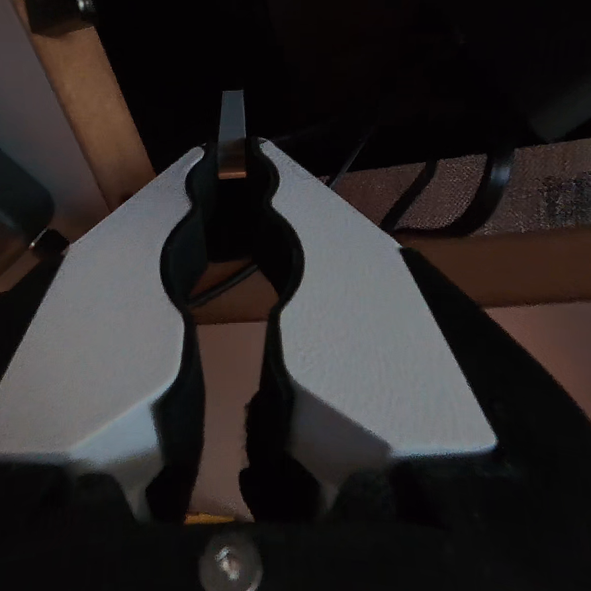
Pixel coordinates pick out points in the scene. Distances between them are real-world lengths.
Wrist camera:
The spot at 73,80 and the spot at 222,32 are 8 cm apart.
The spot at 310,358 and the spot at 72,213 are 10 cm apart.
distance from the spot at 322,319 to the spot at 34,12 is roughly 10 cm
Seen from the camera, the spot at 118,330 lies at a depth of 8 cm.
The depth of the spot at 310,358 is 8 cm.
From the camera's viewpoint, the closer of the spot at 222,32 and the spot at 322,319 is the spot at 322,319.
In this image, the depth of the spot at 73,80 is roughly 13 cm.
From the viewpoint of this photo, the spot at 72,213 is 15 cm away.
